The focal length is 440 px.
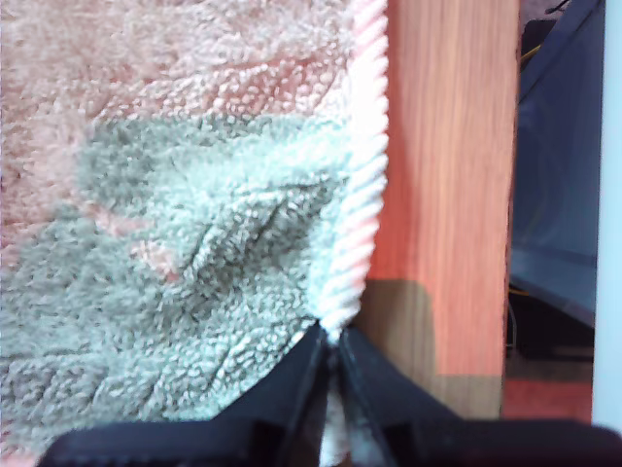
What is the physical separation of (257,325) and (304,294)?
0.058 feet

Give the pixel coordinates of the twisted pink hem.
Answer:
(362, 175)

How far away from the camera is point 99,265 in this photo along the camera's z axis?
0.451ft

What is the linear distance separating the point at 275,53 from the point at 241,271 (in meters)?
0.065

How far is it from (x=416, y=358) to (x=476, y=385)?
0.019 meters

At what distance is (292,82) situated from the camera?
0.430 ft

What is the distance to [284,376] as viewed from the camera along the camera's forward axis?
96mm

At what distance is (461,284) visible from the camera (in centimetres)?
12.9

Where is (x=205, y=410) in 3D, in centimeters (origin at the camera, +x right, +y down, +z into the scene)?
(-3.4, 5.2, 13.5)

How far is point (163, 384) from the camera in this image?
5.32 inches

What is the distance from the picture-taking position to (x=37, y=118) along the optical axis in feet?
0.441

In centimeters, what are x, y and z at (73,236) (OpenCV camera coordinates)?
(-7.6, -0.1, 13.8)

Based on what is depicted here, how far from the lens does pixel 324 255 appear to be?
0.130m

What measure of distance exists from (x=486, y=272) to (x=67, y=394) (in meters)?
0.134

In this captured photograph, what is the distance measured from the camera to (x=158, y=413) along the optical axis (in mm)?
136
